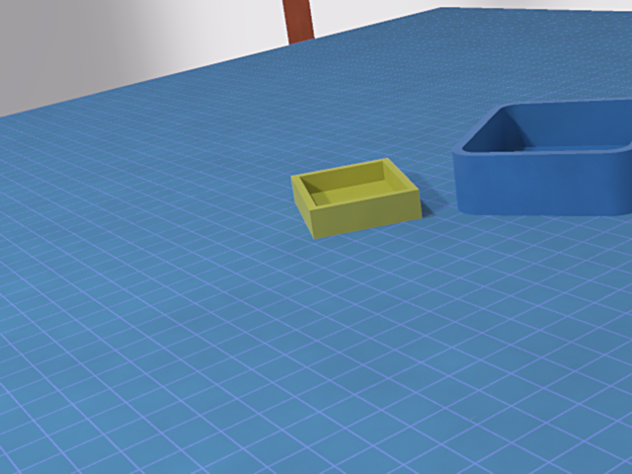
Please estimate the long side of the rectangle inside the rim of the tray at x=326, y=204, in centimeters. 7.7 centimeters
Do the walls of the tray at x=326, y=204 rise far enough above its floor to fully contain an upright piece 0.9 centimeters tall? yep
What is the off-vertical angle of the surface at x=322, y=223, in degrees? 0 deg
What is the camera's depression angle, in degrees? 20 deg
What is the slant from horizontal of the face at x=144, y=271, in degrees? 0 deg
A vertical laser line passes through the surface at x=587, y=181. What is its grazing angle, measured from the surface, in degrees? 0 deg
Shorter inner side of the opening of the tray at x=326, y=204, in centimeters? 6.4 centimeters
